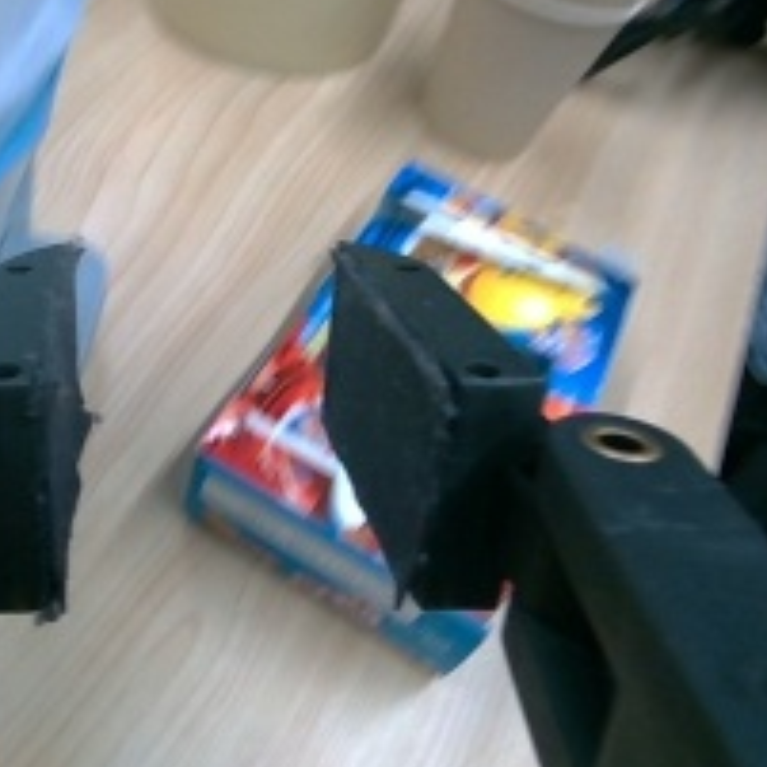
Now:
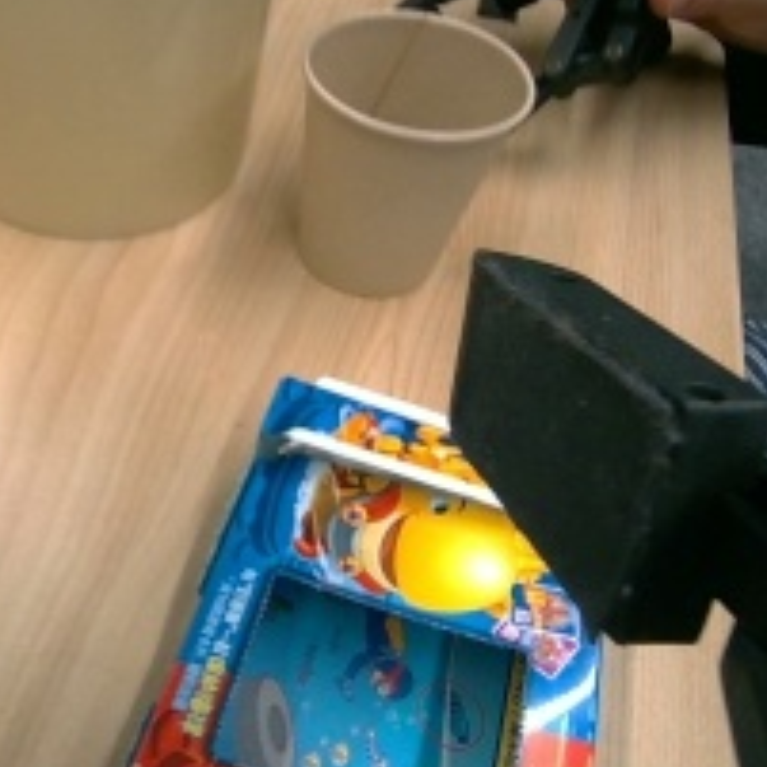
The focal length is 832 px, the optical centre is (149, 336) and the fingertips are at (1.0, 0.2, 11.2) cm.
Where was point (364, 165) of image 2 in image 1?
[498, 37]
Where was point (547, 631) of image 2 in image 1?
[573, 346]
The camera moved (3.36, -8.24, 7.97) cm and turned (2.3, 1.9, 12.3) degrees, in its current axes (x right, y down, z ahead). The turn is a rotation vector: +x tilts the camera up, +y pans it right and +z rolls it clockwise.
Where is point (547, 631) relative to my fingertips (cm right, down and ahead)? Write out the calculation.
Match in image 1: (573, 346)
Lens distortion: small
With the camera's turn undone = (573, 346) rotated by (-2.3, -1.9, -12.3) degrees = (535, 293)
Parallax in y = 293 - 631 = -338 px
Pixels from centre = 293 - 336 = -43 px
Depth = (focal length * move down - pixels from centre * move ahead) / parallax = (832 * (-8.24) - (-43) * 7.97) / (-338) = (-6855.68 - (-342.71)) / (-338) = -6512.97 / (-338) = 19.3 cm
Right of the camera = (x - centre x) * depth / focal length = (547 - 149) * 19.3 / 832 = 9.2 cm
Down from the camera = (y - centre y) * depth / focal length = (631 - 336) * 19.3 / 832 = 6.8 cm
Offset = (right, down, depth) - fingertips = (9.2, 6.8, 19.3) - (1.0, 0.2, 11.2) = (8.2, 6.6, 8.1) cm
Between the fingers? no
